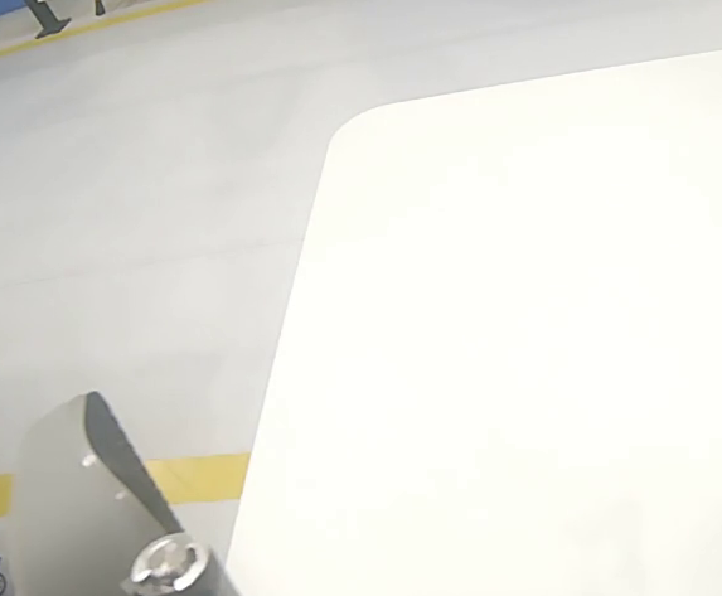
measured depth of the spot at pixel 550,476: 0.9 feet.
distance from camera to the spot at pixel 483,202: 1.5 feet.
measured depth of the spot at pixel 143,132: 8.3 feet.
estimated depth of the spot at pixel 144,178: 7.5 feet.
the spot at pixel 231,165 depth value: 7.1 feet.
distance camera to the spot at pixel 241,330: 5.2 feet.
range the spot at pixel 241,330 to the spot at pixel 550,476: 4.5 feet.
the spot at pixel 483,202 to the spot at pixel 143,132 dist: 7.6 feet.
